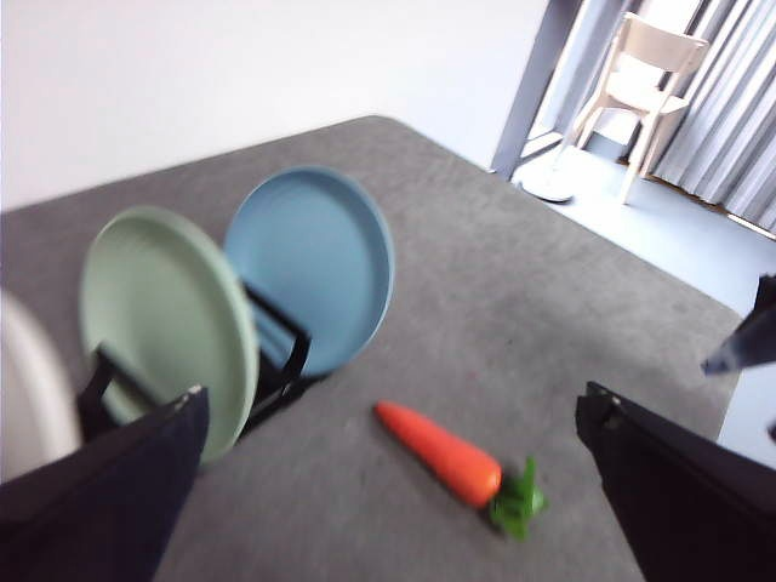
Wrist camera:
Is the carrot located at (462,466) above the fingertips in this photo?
No.
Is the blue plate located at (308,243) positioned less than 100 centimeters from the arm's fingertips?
Yes.
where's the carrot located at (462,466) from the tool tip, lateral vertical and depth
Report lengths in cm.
Right: 6 centimeters / down: 25 centimeters / forward: 29 centimeters.
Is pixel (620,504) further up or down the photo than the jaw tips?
Down.
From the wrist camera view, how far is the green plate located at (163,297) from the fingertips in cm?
Around 40 centimeters.
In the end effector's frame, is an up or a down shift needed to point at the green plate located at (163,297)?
Down.
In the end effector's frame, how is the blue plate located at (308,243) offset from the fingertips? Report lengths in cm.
Left: 9 centimeters / down: 8 centimeters / forward: 43 centimeters.
